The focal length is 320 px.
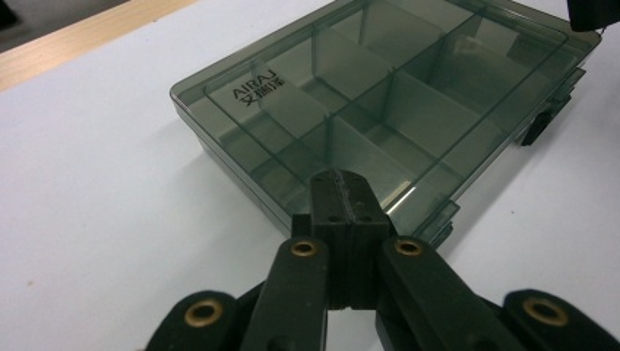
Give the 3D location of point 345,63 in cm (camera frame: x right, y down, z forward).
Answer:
(2.2, -6.9, 19.5)

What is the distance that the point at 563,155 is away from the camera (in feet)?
0.63

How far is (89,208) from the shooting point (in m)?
0.18

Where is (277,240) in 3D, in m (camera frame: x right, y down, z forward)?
(-0.017, 0.033, 0.164)

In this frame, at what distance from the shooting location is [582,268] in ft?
0.50

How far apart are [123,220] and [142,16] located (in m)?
0.25

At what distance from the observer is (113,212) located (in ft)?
0.57

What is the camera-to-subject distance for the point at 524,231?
16.4 centimetres

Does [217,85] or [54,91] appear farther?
[54,91]

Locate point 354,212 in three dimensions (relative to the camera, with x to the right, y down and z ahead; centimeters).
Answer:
(1.1, 0.9, 8.0)

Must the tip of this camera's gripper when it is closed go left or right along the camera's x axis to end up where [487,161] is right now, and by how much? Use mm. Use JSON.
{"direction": "right", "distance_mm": 69}

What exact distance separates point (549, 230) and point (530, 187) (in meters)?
0.03

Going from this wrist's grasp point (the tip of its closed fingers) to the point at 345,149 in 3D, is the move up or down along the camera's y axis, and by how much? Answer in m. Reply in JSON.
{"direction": "up", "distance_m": 0.019}

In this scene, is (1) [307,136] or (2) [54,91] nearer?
(1) [307,136]

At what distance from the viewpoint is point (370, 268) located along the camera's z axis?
7.7 cm

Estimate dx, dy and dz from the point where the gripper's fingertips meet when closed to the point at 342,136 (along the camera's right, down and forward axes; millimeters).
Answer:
(6, -26, 36)

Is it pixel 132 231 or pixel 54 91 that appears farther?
pixel 54 91

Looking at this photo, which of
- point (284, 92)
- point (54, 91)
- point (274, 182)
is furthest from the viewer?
point (54, 91)

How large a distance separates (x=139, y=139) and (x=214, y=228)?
0.09 m

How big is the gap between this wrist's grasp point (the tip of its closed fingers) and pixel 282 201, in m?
0.02

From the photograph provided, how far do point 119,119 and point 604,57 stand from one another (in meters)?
0.36

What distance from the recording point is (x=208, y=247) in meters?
0.16

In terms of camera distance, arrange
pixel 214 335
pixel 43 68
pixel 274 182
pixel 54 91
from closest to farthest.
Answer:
pixel 214 335
pixel 274 182
pixel 54 91
pixel 43 68

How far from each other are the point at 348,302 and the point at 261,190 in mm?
70

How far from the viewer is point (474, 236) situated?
16.3 cm

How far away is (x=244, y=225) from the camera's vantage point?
0.555ft
